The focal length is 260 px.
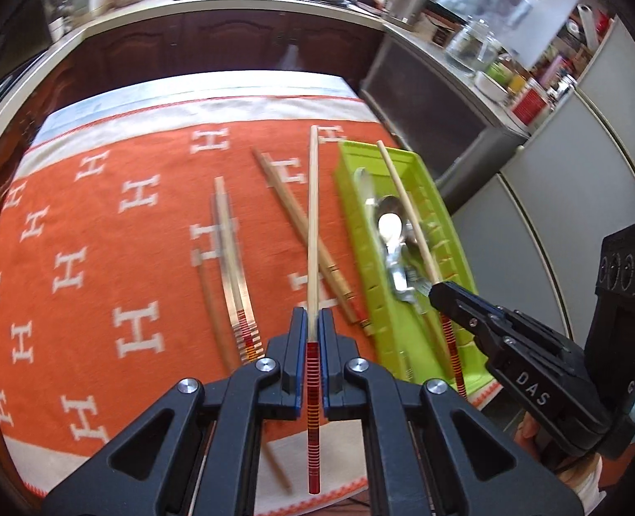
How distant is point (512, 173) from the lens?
1.566ft

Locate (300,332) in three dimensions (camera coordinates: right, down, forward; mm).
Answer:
(-7, 30, 101)

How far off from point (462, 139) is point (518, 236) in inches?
12.14

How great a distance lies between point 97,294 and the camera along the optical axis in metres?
0.174

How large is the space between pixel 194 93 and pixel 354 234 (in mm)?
354

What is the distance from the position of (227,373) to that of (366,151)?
0.287 metres

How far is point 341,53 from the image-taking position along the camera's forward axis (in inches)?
29.72

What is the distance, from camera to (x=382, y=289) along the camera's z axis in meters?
0.214

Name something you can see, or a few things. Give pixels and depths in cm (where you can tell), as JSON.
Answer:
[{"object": "pale chopstick", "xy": [313, 218]}, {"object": "green tray", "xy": [444, 234], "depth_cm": 27.6}, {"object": "orange cloth", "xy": [113, 234], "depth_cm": 20.1}]

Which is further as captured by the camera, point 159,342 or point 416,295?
point 416,295

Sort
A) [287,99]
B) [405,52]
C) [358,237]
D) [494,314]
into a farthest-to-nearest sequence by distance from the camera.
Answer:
[405,52] > [287,99] > [358,237] > [494,314]

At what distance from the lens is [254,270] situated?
0.232 m

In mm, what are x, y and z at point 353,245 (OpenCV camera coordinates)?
(39, -14, 273)

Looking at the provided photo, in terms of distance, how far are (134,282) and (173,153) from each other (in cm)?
16.9

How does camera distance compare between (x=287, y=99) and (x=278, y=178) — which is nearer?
(x=278, y=178)

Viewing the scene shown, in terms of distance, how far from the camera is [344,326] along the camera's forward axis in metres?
0.233

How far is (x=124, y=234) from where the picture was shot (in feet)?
0.675

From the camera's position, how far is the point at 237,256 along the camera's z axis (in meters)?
0.232
